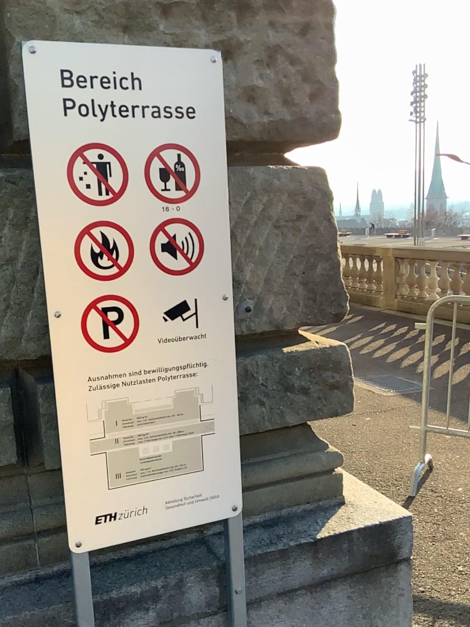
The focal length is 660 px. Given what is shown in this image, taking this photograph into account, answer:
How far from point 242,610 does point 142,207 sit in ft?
3.53

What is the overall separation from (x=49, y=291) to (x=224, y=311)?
398 mm

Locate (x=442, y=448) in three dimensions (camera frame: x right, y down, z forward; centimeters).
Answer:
(135, 87, 428)

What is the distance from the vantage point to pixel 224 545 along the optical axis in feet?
5.56

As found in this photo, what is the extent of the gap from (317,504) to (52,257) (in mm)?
1064

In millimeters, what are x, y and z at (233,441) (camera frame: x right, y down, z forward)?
(-4, 310, 1587)

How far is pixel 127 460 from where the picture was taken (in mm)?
1511

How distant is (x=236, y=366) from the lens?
69.1 inches

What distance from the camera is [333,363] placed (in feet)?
6.08

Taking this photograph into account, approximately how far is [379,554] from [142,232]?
1.15 meters

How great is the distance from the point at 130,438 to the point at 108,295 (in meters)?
0.33

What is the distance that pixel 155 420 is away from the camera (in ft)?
4.96

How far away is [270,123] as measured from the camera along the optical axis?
1.83 m

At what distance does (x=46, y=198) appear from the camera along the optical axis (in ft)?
4.54

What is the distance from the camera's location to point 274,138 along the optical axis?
1.85m

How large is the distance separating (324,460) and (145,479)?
605 mm

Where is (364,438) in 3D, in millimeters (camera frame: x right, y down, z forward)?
(874, 847, 4452)

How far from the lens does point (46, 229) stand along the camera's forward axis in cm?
138
